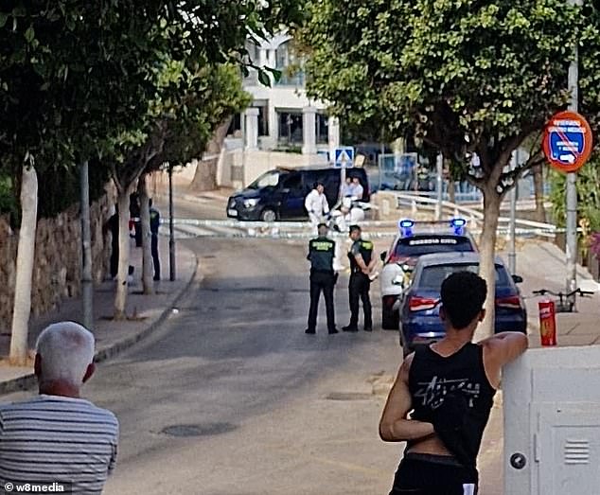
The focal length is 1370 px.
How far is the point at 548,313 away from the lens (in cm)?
791

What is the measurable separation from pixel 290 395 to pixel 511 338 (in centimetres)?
1109

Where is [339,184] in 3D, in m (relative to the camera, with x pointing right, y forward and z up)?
(1.44, 50.00, 2.32)

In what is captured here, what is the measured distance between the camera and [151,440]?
44.2 feet

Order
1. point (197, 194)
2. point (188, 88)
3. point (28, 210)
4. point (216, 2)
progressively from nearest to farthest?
point (216, 2) < point (188, 88) < point (28, 210) < point (197, 194)

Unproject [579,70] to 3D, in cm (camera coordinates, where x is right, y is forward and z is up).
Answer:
(319, 1560, 202)

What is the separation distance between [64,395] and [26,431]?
19 cm

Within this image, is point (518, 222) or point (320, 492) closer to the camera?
point (320, 492)

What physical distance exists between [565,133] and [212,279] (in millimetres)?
19011

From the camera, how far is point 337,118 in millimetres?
16531

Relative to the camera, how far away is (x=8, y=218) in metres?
23.0

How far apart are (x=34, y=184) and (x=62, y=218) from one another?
9.98 metres

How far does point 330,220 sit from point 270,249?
2.45 m

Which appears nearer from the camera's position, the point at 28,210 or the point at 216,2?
the point at 216,2

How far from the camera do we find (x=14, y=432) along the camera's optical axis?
4785mm

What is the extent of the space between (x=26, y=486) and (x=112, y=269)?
95.2 ft

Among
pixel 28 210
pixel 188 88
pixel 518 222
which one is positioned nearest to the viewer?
pixel 188 88

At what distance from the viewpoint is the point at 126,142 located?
2191cm

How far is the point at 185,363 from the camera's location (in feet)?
65.2

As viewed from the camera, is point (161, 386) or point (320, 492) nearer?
point (320, 492)

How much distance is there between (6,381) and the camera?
16.8m

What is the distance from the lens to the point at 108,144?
963 centimetres

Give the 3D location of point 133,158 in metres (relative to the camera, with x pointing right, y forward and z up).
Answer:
(-2.94, 24.25, 1.58)
